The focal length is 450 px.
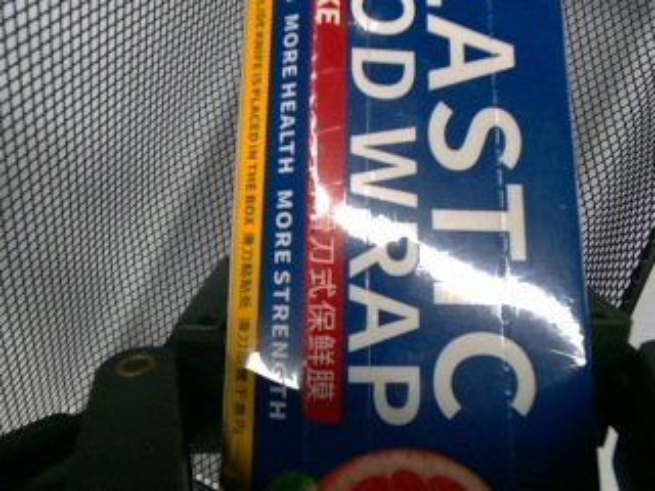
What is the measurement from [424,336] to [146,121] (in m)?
0.198

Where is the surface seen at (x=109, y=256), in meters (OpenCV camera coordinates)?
(-0.104, 0.005, 0.215)

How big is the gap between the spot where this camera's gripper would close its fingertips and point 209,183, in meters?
0.124

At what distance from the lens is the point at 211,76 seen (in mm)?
214

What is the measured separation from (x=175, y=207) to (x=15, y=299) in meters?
0.091

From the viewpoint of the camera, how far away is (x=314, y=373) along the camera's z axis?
0.212ft

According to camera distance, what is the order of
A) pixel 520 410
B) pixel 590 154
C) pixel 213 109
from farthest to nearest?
1. pixel 213 109
2. pixel 590 154
3. pixel 520 410

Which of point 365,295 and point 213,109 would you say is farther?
point 213,109

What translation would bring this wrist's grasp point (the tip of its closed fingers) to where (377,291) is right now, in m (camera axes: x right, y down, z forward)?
(-0.005, 0.000, -0.046)

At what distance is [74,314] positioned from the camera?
8.46 inches

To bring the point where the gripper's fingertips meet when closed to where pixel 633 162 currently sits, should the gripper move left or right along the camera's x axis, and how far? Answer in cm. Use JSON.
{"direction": "right", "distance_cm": 11.4}

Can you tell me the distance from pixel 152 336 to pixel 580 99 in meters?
0.218

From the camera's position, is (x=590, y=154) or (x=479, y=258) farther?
(x=590, y=154)

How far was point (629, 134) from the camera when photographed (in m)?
0.182

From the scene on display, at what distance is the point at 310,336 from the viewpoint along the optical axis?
0.216ft

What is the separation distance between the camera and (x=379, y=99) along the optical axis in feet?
0.232

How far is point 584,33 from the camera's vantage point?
0.188 metres

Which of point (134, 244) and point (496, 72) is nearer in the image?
point (496, 72)

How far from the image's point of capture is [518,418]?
0.200 feet

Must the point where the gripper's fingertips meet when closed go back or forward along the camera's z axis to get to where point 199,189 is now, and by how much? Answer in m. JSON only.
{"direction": "forward", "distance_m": 0.099}

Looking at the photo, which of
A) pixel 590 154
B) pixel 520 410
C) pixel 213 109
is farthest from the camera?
pixel 213 109

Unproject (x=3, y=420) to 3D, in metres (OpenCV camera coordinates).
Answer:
(-0.155, 0.084, 0.217)

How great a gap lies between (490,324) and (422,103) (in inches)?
1.39

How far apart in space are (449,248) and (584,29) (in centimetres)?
18.1

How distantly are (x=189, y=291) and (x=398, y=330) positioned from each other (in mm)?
161

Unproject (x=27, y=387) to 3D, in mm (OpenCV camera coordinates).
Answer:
(-143, 68, 216)

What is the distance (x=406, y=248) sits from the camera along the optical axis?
66 mm
